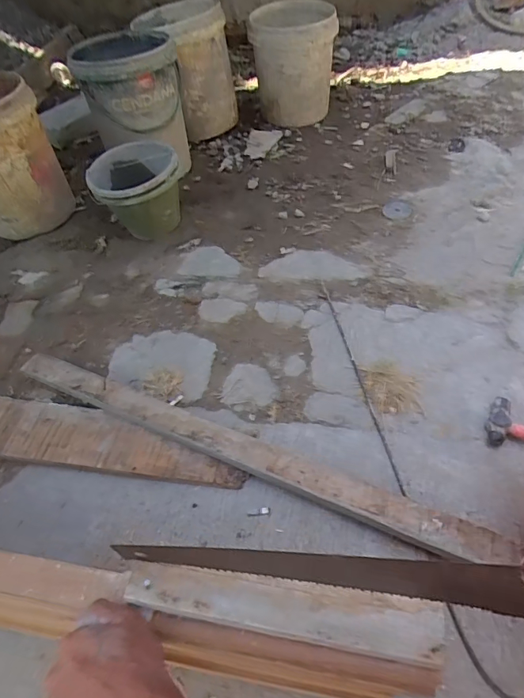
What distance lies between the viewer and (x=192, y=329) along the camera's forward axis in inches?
39.15

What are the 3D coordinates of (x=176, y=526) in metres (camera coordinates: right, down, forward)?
(-0.140, 0.289, 0.720)

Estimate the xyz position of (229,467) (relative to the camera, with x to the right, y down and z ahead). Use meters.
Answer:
(-0.055, 0.203, 0.757)

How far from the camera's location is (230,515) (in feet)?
2.375

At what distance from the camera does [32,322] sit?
3.416 ft

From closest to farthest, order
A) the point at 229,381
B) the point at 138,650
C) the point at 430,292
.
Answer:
the point at 138,650, the point at 229,381, the point at 430,292

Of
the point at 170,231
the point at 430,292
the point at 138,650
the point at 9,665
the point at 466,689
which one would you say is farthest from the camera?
the point at 170,231

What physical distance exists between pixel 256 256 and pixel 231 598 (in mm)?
871

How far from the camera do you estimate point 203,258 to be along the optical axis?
1.172 m

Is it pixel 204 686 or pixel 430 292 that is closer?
pixel 204 686

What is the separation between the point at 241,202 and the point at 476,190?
67.1 centimetres

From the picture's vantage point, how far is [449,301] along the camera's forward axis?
0.997m

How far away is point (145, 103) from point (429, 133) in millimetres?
895

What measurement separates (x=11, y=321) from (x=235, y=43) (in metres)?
1.630

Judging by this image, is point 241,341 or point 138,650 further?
point 241,341

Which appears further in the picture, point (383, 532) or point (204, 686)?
point (383, 532)

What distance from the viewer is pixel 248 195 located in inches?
52.51

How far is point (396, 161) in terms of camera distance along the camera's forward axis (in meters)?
1.348

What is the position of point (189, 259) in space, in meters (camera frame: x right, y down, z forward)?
(-0.191, -0.234, 1.164)

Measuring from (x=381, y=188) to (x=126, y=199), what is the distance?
72.2 centimetres

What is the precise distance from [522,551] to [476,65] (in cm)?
176.4

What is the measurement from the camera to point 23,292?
1.100 metres

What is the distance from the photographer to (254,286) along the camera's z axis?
42.25 inches
